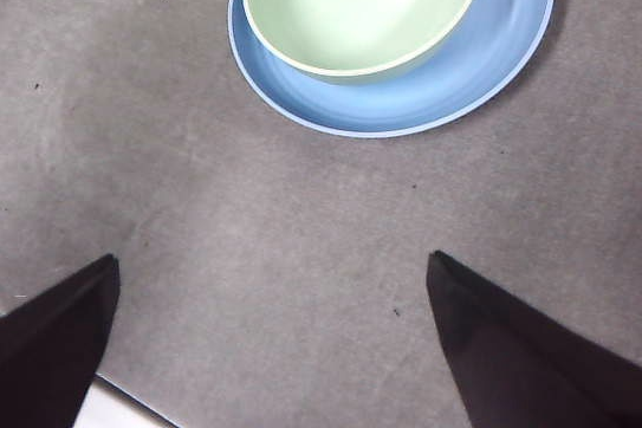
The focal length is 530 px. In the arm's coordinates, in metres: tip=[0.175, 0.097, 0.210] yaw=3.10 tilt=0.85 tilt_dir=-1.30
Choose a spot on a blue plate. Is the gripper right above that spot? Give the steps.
Blue plate: at (495, 38)
Spot straight below the gripper: (387, 337)
Offset right in the image: about 0.080 m
Offset up in the image: about 0.169 m
Image right, in the arm's axes = (cos(yaw), sin(yaw)) = (cos(3.10), sin(3.10)) = (-0.999, 0.042)
Image up, in the arm's axes = (-sin(yaw), cos(yaw)) = (-0.042, -0.999)
Move = offset right * image right + offset up * image up = 0.080 * (-0.999, 0.042) + 0.169 * (-0.042, -0.999) = (-0.087, -0.165) m
Target = tip + move = (0.175, 0.097) + (-0.087, -0.165) = (0.088, -0.068) m
Distance to move = sqrt((-0.087)^2 + (-0.165)^2) = 0.187 m
Lined up (within 0.02 m)? 0.187 >= 0.02, so no
